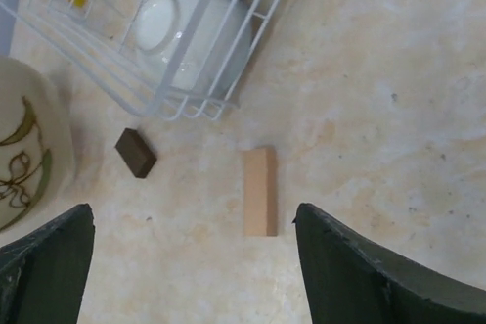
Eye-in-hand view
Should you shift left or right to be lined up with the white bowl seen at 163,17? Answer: left
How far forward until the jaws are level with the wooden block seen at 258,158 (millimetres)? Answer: 153 millimetres
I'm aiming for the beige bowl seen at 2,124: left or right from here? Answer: left
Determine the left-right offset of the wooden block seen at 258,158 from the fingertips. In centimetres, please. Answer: right 5.0 centimetres
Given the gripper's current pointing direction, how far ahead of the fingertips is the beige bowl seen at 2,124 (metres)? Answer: 0.073 metres
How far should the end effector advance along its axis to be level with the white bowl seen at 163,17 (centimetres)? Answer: 24.2 centimetres
